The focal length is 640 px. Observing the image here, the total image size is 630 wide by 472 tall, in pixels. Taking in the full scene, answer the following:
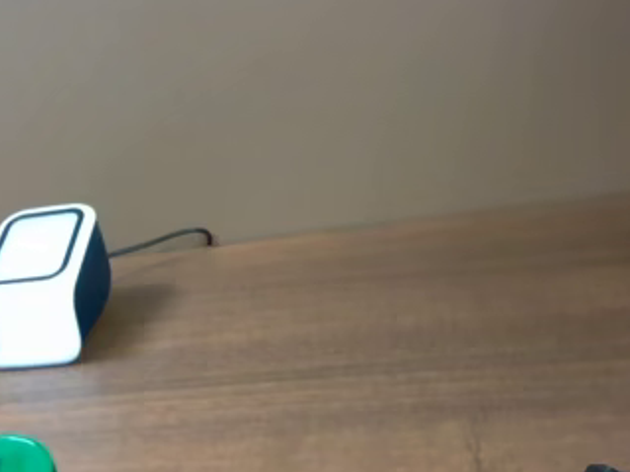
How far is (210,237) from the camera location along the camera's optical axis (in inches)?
25.23

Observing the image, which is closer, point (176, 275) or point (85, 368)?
point (85, 368)

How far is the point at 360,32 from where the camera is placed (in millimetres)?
563

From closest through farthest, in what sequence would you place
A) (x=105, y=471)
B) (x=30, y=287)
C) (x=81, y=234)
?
1. (x=105, y=471)
2. (x=30, y=287)
3. (x=81, y=234)

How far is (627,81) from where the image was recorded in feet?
1.911

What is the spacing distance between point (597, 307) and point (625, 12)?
264 millimetres

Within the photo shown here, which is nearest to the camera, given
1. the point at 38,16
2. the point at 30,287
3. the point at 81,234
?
the point at 30,287

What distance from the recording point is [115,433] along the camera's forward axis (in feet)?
1.289

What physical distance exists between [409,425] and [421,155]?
12.02 inches

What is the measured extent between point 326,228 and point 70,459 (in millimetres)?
338

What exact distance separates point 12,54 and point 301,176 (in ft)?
0.939

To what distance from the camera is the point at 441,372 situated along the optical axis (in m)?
0.411

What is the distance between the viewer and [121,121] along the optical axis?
1.941 ft

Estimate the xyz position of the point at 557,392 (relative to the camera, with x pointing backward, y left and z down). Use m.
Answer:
(-0.381, -0.140, 0.091)

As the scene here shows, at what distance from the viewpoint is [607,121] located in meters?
0.596

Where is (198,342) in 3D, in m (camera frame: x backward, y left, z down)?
(-0.480, 0.089, 0.081)

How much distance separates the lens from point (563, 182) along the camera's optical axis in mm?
620

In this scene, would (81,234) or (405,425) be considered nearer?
(405,425)

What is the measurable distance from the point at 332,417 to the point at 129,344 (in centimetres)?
19.0

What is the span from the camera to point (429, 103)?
0.589 m

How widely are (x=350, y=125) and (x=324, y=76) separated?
0.051m

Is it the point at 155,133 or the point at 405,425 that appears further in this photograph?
the point at 155,133

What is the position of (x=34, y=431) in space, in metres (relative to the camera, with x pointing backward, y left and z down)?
(-0.404, 0.185, 0.129)
